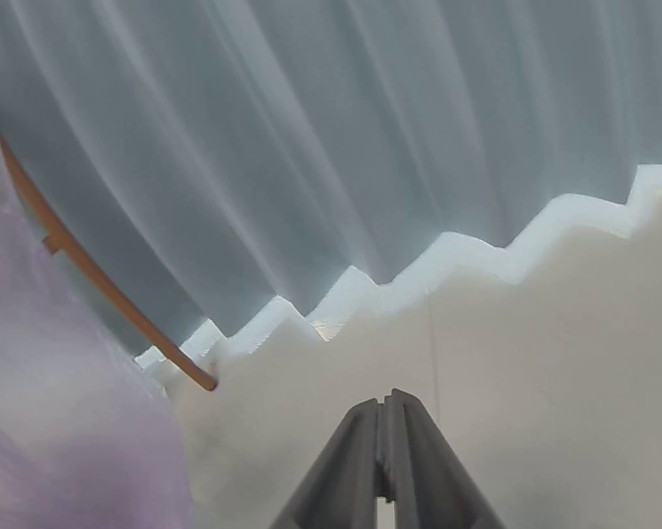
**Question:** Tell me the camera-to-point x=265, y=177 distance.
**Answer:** 20.4 inches

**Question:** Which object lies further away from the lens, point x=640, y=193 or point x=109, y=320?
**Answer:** point x=109, y=320

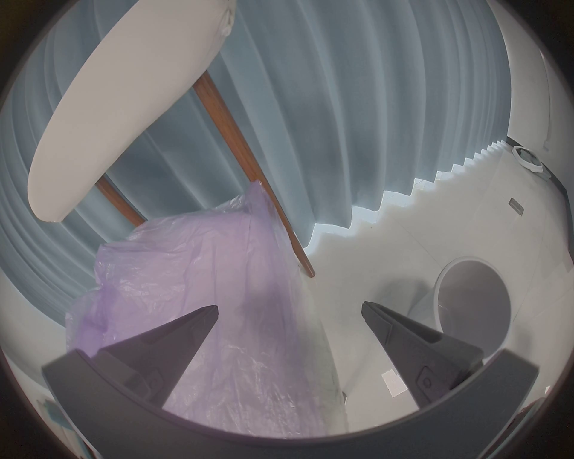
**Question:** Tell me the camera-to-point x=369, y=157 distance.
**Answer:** 18.4 inches

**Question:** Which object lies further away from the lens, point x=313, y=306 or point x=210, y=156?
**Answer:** point x=313, y=306

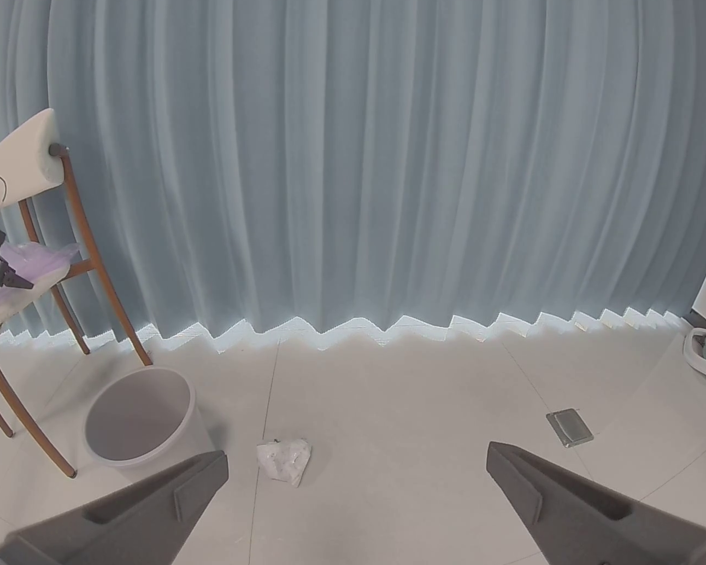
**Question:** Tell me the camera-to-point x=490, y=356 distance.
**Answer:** 31.7 inches

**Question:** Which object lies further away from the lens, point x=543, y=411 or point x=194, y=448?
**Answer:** point x=543, y=411

